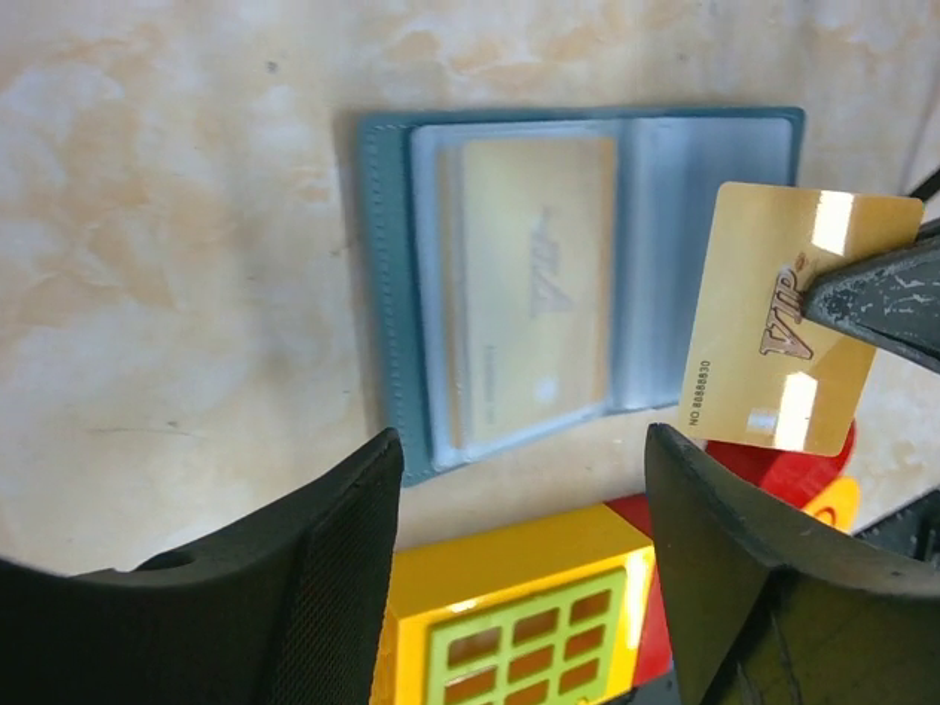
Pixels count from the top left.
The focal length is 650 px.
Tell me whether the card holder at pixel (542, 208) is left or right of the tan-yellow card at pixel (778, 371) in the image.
left
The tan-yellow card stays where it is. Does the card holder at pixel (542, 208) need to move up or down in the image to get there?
down
